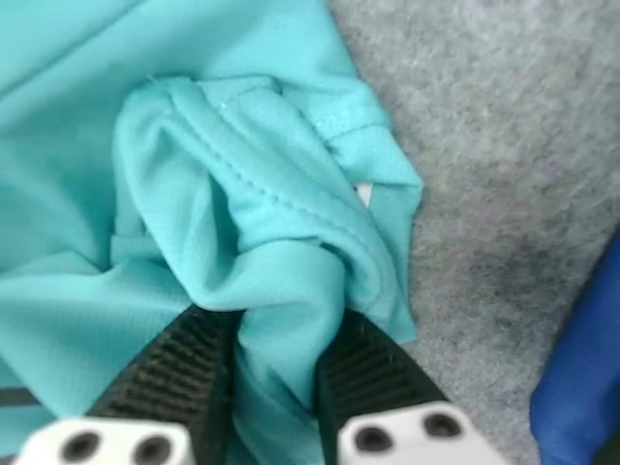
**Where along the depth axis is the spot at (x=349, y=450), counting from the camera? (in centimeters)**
Around 7 centimeters.

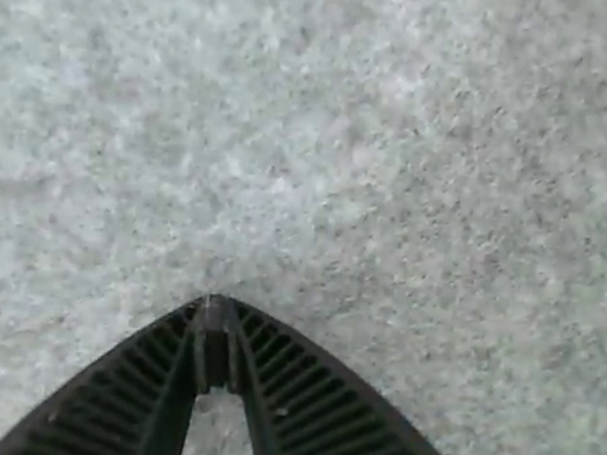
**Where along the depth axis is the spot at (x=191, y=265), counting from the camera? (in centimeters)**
Around 11 centimeters.

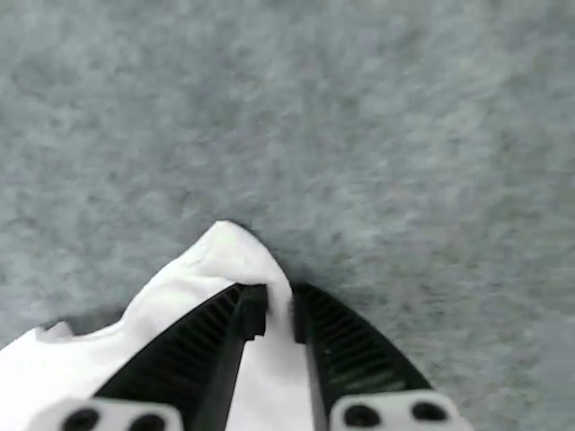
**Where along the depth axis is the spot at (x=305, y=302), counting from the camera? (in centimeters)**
Around 11 centimeters.

